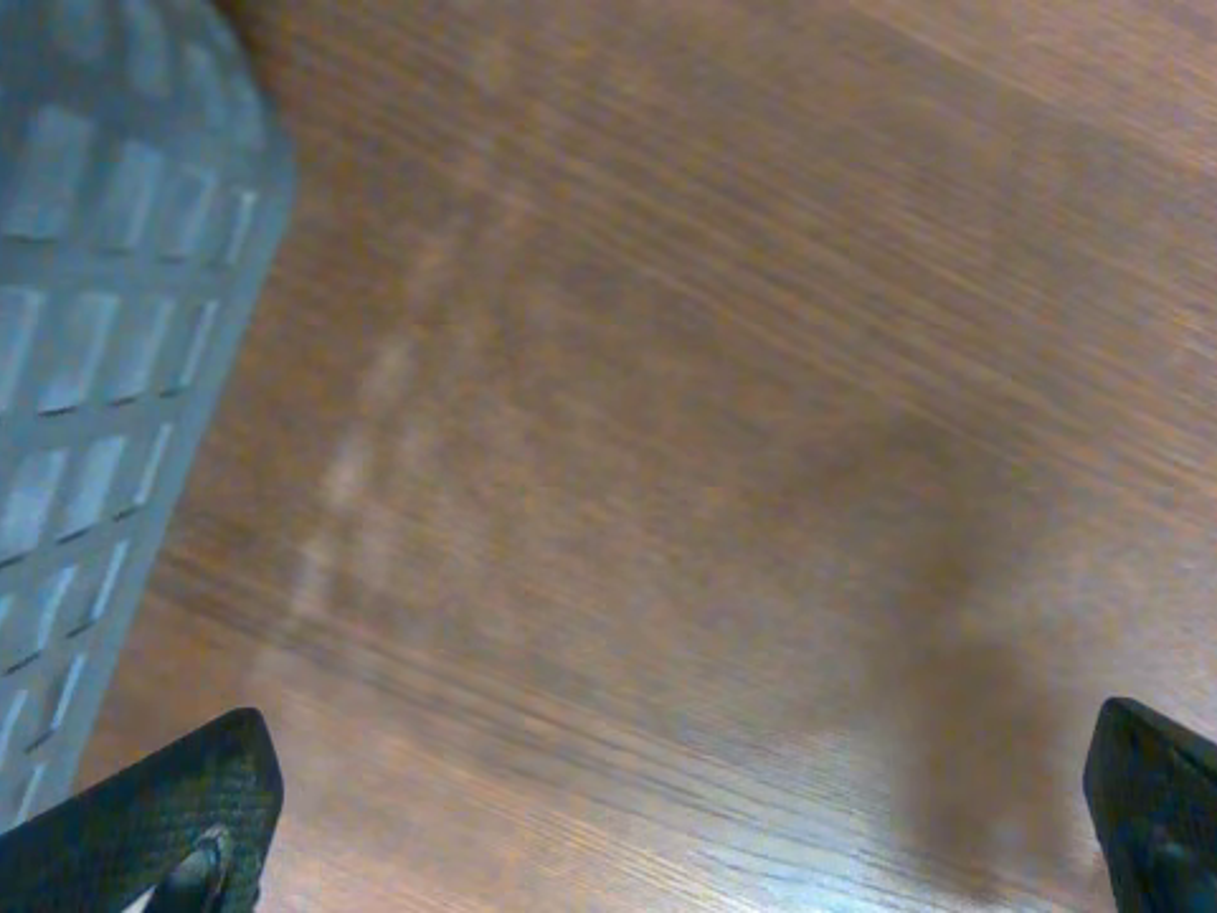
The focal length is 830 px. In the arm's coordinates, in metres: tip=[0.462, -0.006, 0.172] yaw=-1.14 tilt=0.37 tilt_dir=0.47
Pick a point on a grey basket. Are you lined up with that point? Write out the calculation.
Grey basket: pixel (87, 161)
Going straight down, the gripper lands at: (696, 513)
Error right in the image: about -0.114 m
Error up in the image: about 0.083 m
Image right, in the arm's axes = (cos(yaw), sin(yaw)) = (cos(-1.14), sin(-1.14)) = (0.418, -0.909)
Image up, in the arm's axes = (-sin(yaw), cos(yaw)) = (0.909, 0.418)
Move = error right * image right + error up * image up = -0.114 * (0.418, -0.909) + 0.083 * (0.909, 0.418) = (0.028, 0.138) m
New position = tip + move = (0.462, -0.006) + (0.028, 0.138) = (0.490, 0.132) m
Distance to move = sqrt(0.028^2 + 0.138^2) = 0.141 m
Lined up (within 0.02 m)? 0.141 >= 0.02, so no
